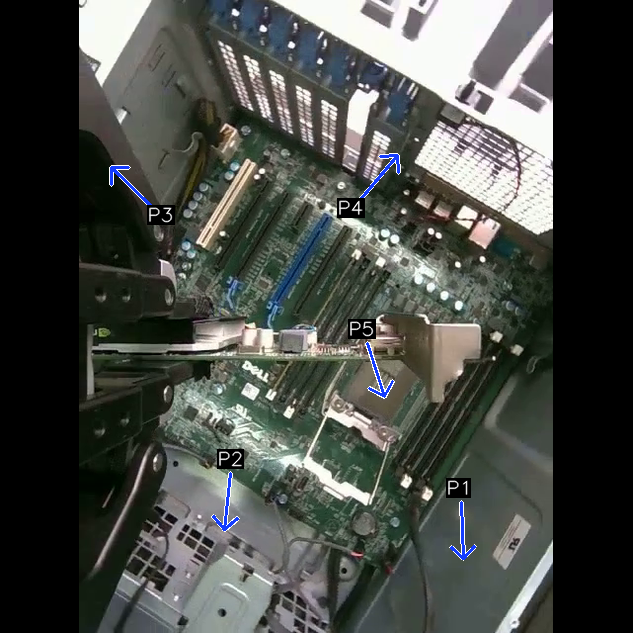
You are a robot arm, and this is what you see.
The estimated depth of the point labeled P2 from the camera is 14 inches.
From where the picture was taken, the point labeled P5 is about 13 inches away.
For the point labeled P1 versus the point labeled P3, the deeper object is the point labeled P1.
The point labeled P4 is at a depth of 11 inches.
